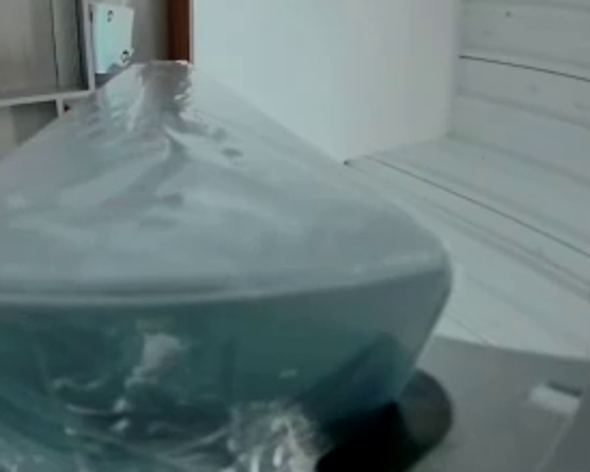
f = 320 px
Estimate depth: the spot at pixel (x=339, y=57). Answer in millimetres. 999
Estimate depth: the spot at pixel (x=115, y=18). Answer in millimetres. 432
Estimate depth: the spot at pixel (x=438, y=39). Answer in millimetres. 1363
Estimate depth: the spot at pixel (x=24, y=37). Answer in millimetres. 406
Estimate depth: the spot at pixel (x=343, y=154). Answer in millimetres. 1250
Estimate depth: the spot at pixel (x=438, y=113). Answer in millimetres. 1634
